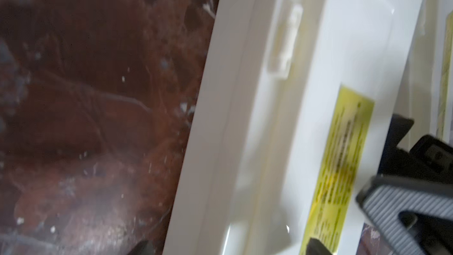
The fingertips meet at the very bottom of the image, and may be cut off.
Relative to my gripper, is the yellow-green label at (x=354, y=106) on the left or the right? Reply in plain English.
The lateral correction needed for the yellow-green label at (x=354, y=106) is to the right.
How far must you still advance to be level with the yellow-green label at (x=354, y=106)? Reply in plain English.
The approach-axis offset between the TCP and the yellow-green label at (x=354, y=106) is 3.9 centimetres.
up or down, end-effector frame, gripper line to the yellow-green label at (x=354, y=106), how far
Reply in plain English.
In the gripper's own frame, the yellow-green label at (x=354, y=106)'s up/down displacement from the approach line is 4.8 centimetres up.
